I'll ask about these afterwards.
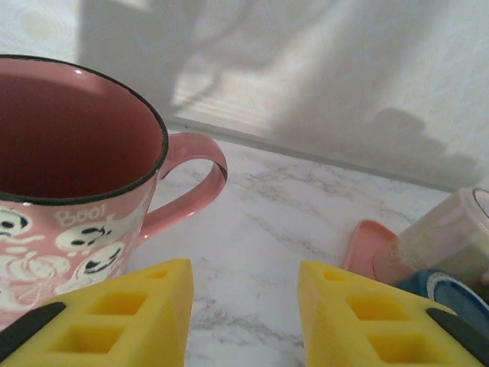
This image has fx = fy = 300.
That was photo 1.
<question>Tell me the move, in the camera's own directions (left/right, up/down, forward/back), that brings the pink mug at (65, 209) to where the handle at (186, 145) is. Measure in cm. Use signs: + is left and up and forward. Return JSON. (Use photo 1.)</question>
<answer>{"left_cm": -2.7, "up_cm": 2.7, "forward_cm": 5.7}</answer>
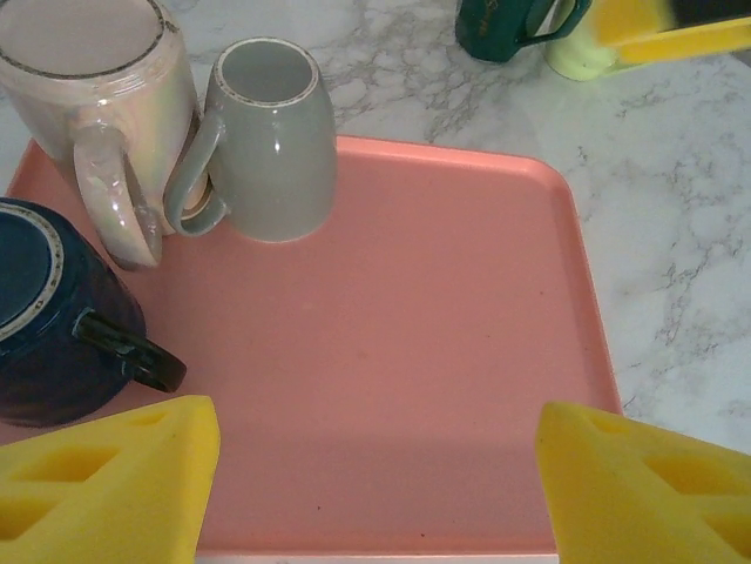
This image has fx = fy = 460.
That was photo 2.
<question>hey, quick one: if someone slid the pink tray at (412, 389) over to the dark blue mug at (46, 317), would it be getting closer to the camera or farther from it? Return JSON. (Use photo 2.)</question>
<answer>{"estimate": "closer"}</answer>
